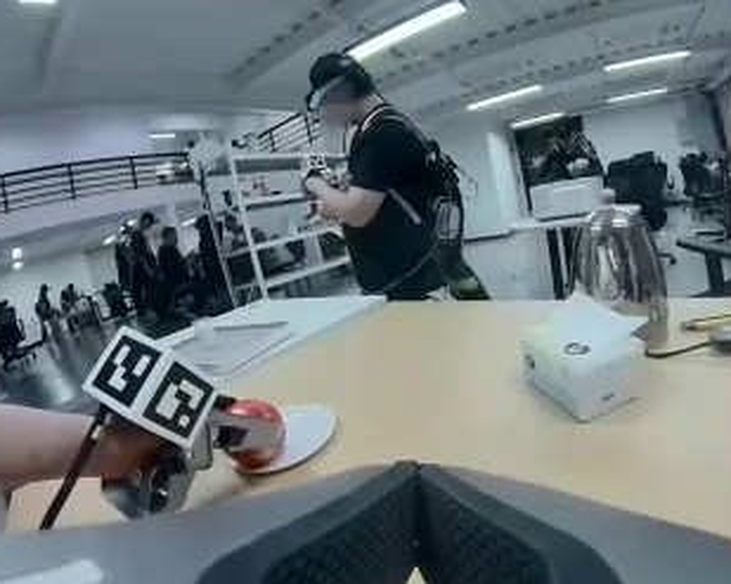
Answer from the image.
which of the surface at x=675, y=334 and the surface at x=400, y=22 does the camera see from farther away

surface at x=400, y=22

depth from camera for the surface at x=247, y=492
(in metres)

0.38

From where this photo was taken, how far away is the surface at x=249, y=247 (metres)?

3.22

